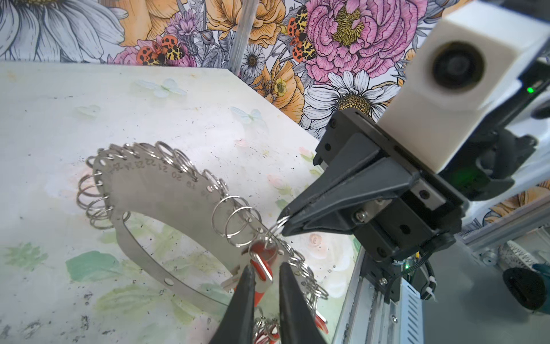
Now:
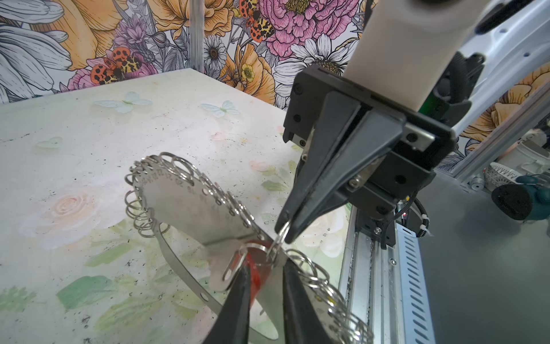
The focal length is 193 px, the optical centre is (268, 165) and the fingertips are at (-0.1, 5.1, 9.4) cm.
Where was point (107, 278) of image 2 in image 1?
[115, 259]
